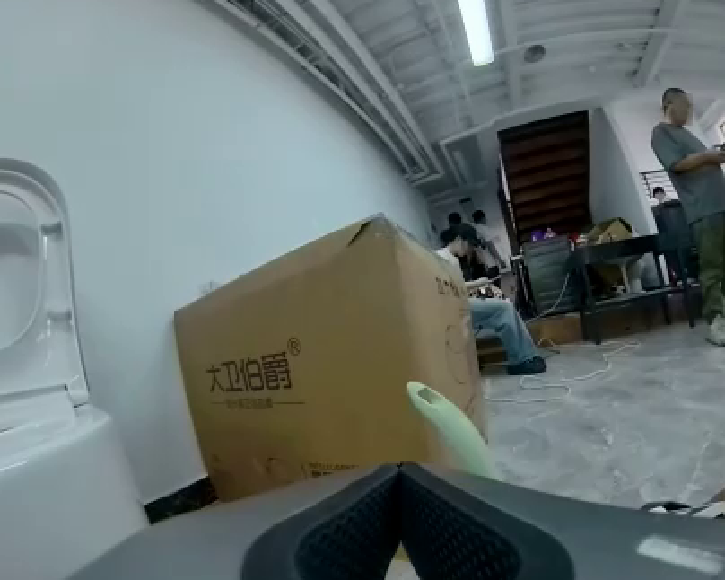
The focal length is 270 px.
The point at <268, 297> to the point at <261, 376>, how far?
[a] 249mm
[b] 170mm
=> [b]
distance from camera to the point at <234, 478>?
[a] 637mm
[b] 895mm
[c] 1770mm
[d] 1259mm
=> [a]
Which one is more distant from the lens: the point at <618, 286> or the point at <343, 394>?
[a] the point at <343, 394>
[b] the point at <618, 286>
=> [b]
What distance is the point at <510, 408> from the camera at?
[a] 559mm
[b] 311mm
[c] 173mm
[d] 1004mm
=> [d]
